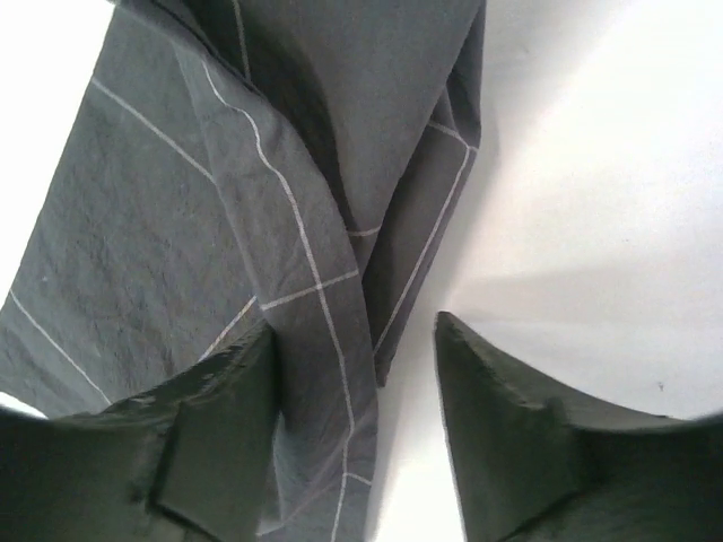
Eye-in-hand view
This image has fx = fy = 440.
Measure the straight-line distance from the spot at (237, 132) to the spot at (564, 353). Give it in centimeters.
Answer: About 12 centimeters.
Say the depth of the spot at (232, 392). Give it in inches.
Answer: About 3 inches.
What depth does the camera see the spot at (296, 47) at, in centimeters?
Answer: About 11 centimeters.
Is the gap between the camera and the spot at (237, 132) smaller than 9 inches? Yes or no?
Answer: Yes.
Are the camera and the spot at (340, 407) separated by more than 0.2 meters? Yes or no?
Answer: No.
